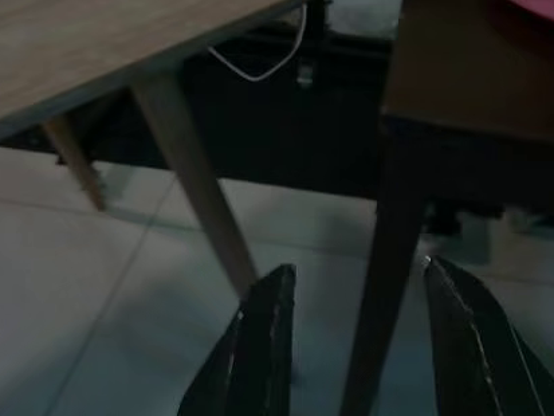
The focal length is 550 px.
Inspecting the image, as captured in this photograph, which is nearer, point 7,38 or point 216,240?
point 7,38

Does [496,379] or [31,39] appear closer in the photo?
[496,379]

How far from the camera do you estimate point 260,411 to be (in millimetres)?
72

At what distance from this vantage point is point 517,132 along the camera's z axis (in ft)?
1.151

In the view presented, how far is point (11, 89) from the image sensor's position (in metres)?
0.387

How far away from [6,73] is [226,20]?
6.42 inches

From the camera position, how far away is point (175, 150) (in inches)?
21.99

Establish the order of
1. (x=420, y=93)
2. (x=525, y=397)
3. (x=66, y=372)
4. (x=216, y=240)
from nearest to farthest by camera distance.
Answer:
(x=525, y=397)
(x=420, y=93)
(x=216, y=240)
(x=66, y=372)

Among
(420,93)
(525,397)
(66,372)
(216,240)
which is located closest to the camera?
(525,397)

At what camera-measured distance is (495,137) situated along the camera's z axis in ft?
1.156

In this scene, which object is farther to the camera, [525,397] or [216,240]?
[216,240]

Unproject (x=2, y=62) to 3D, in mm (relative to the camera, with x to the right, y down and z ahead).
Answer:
(-196, -104, 412)

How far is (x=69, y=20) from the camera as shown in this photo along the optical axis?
45.4 cm

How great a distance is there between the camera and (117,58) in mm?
408

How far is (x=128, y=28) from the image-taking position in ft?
1.445

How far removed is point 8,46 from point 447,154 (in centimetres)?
33.2

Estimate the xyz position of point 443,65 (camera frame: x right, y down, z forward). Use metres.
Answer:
(0.128, -0.110, 0.416)

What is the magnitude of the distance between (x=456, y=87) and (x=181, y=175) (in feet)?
1.013

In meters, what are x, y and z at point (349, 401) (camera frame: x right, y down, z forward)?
(0.090, 0.237, 0.667)

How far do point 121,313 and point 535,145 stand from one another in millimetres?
879

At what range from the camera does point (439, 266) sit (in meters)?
0.102

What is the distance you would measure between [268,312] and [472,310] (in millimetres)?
32

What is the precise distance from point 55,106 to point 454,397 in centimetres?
35.8
